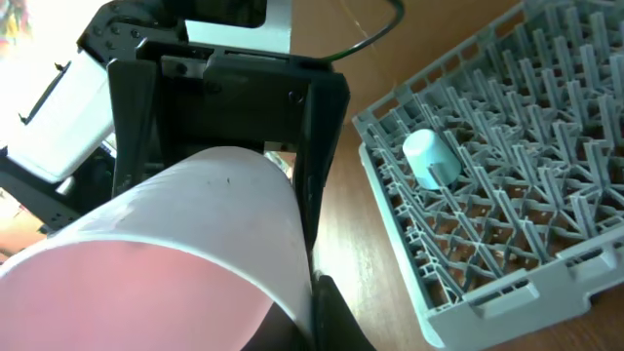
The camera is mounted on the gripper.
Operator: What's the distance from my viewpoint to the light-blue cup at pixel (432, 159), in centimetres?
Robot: 50.5
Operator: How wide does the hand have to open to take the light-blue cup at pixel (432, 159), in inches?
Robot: 2.7
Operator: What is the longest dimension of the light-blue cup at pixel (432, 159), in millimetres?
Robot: 102
